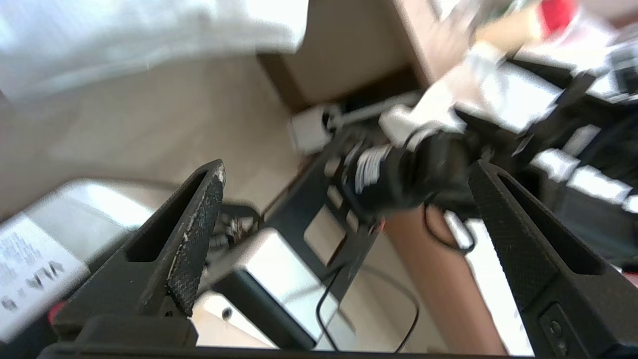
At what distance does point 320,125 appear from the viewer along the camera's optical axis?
0.875 metres

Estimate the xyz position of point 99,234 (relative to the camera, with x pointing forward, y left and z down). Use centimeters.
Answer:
(43.2, 29.4, 7.0)

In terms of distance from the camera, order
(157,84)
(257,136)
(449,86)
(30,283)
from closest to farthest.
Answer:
(30,283) < (449,86) < (157,84) < (257,136)

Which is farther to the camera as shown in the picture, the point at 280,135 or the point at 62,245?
the point at 280,135

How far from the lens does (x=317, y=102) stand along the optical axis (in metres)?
0.893

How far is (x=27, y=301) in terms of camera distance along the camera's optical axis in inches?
14.81

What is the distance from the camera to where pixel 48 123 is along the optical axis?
609 mm

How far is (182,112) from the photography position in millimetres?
798

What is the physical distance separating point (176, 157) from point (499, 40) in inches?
28.66

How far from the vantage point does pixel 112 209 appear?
0.446 m

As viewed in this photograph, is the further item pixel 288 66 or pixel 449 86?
pixel 288 66

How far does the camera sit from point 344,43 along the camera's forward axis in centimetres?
74.2

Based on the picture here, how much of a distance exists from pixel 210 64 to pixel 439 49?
1.919 feet

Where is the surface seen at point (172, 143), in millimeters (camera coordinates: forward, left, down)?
(774, 353, -93)

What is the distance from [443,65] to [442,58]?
1.1 centimetres

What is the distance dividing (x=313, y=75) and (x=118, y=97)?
45.4cm

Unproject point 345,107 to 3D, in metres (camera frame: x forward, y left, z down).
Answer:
(0.848, -0.064, -0.194)

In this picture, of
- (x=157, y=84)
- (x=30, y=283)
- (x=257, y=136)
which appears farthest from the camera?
(x=257, y=136)

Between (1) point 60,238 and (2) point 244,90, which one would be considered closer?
(1) point 60,238

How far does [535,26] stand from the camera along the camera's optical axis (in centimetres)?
55.9

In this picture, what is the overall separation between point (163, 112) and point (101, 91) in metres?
0.128

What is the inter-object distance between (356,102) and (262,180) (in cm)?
35.0

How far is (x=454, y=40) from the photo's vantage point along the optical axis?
61.0cm
